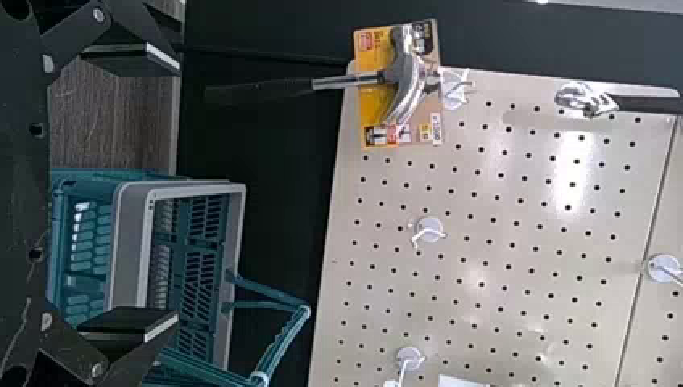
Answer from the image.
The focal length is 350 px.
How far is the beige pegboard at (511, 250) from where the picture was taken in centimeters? 44.7
